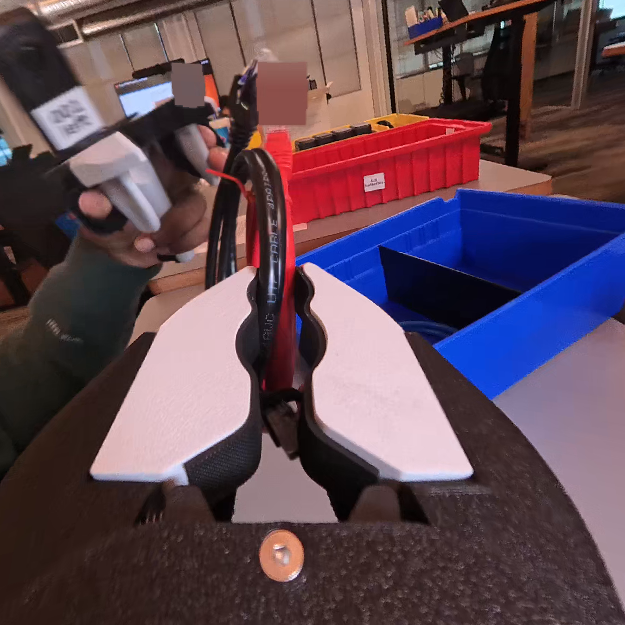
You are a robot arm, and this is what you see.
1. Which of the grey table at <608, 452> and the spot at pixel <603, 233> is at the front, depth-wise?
the grey table at <608, 452>
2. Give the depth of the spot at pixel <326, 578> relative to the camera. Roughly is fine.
0.05 m
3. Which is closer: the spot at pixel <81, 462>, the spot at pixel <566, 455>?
the spot at pixel <81, 462>
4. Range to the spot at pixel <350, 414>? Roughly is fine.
0.08 m
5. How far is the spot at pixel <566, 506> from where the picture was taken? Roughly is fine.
0.06 m
